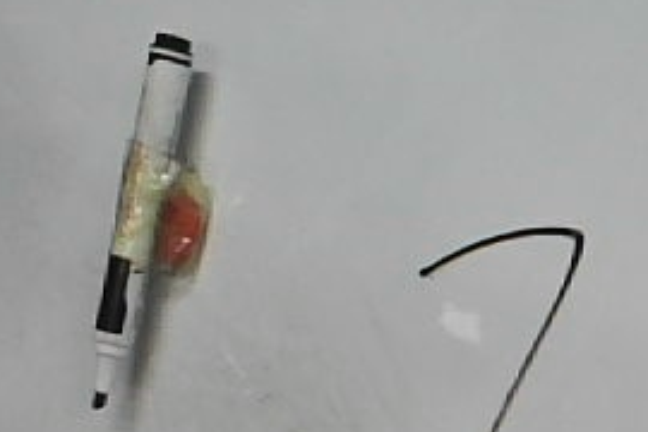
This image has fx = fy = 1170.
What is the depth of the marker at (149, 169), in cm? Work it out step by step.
Physical span ≈ 13.8 cm
Edges: (100, 410), (177, 36)
Span in pixels = √((177 − 100)² + (410 − 36)²) = 382 px
Depth = focal length × physical span / span in pixels = 1170 × 13.8 / 382 = 42.3 cm
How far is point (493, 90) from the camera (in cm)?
37.4
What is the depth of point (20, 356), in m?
0.482
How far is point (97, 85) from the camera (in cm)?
46.1
